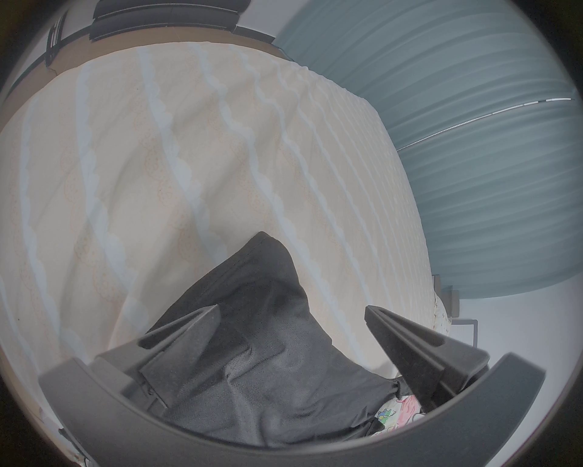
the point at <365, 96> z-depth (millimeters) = 929
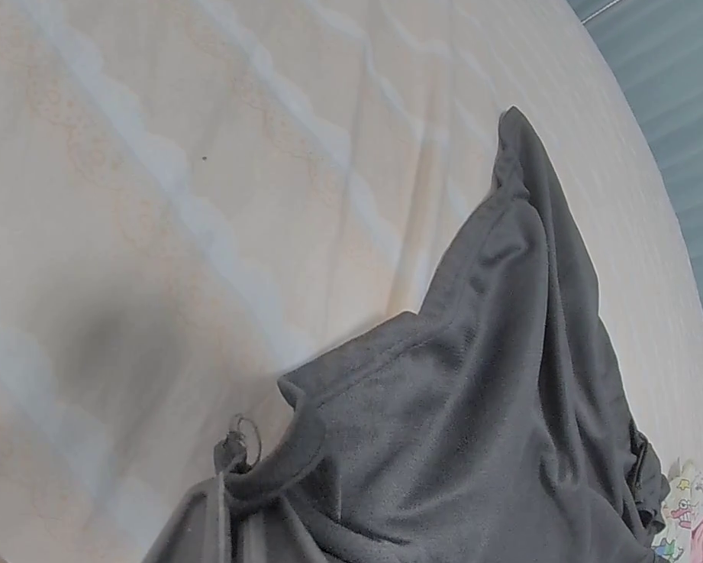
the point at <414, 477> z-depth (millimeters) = 155
